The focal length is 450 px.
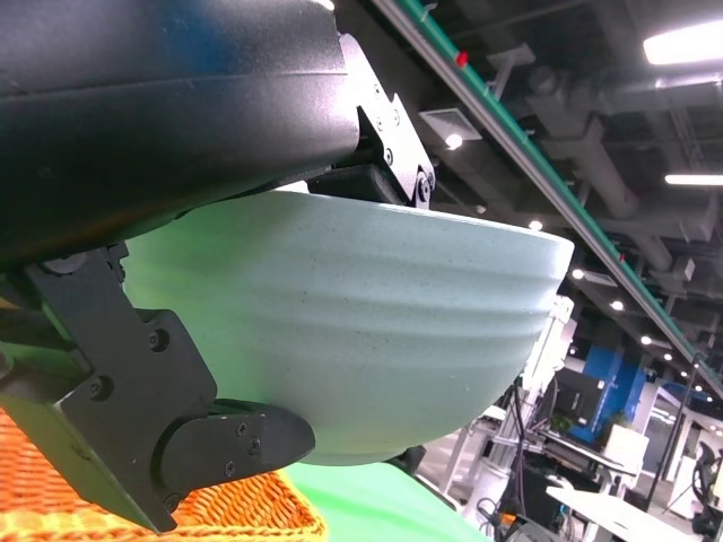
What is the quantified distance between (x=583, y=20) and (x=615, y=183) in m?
1.88

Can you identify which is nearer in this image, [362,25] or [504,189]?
[362,25]

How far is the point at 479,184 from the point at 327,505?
462.1 cm

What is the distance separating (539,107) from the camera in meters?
3.63

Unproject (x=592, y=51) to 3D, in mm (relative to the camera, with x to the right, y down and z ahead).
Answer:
(1586, -1564, 3101)

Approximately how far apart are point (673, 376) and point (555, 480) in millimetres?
3982

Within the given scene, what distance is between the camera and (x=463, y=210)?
5575 millimetres

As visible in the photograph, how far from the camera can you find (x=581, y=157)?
4028 millimetres

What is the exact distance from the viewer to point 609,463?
3016 millimetres

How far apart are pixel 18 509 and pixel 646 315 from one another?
262.49 inches

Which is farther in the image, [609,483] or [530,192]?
[530,192]

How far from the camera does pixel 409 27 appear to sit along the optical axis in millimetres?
3158

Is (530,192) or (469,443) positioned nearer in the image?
(469,443)

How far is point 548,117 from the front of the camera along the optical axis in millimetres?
3691

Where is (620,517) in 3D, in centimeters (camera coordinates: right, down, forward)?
(79.7, 77.6, 138.1)

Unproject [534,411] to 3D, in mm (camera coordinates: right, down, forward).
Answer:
(1025, 860, 2716)

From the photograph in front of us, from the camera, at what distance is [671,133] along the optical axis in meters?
3.50

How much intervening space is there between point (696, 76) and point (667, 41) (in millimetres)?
460

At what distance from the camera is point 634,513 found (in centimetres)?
150.5

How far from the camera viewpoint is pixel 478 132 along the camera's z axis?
4052 millimetres

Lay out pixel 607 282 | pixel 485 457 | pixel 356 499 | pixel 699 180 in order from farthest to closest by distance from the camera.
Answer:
pixel 607 282
pixel 699 180
pixel 485 457
pixel 356 499

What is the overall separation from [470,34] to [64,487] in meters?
3.85

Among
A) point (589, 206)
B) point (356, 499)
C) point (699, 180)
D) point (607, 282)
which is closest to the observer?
point (356, 499)
